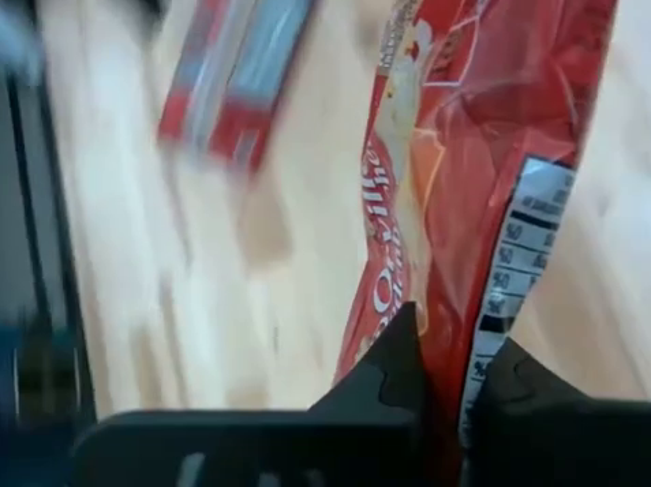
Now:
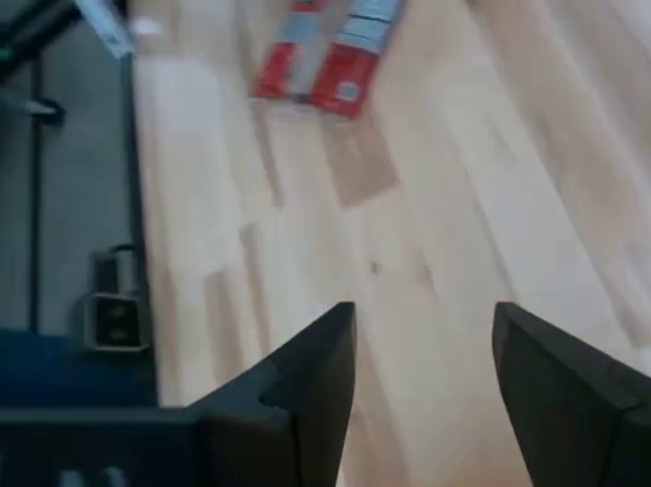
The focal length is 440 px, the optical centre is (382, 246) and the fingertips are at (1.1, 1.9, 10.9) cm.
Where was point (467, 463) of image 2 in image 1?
out of view
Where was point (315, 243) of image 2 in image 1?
[224, 308]
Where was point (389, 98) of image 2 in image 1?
[288, 154]
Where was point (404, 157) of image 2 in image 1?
[300, 220]
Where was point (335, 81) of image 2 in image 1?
[232, 133]
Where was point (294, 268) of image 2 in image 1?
[206, 334]
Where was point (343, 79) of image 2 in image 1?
[240, 132]
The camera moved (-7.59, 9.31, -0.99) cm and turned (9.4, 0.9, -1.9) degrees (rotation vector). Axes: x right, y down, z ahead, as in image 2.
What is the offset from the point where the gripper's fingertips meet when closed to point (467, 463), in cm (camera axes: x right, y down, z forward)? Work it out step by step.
In image 1: out of view, so can't triangulate
Depth by eye: about 24.1 cm
Right of the camera = (x - centre x) * depth / focal length = (467 - 382) * 24.1 / 440 = 4.7 cm
Down from the camera = (y - centre y) * depth / focal length = (463 - 246) * 24.1 / 440 = 11.9 cm
Offset = (right, down, depth) - fingertips = (4.7, 11.9, 24.1) - (1.1, 1.9, 10.9) = (3.6, 10.0, 13.2) cm
Is that point where the fingertips would close? no
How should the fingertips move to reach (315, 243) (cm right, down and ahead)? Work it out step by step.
In image 1: (224, 308)
Lens distortion: small
Corrected for the turn = (224, 308) rotated by (-9.4, -0.9, 1.9) degrees = (207, 379)
Parallax in y = 379 - 243 = 136 px
Pixels from centre = 379 - 246 = 133 px
Depth = (focal length * move down - pixels from centre * move ahead) / parallax = (440 * 9.31 - 133 * (-0.99)) / 136 = (4096.4 - (-131.67)) / 136 = 4228.07 / 136 = 31.1 cm
Right of the camera = (x - centre x) * depth / focal length = (315 - 382) * 31.1 / 440 = -4.7 cm
Down from the camera = (y - centre y) * depth / focal length = (243 - 246) * 31.1 / 440 = -0.2 cm
Offset = (right, down, depth) - fingertips = (-4.7, -0.2, 31.1) - (1.1, 1.9, 10.9) = (-5.8, -2.1, 20.2) cm
Is that point where the fingertips would close? no
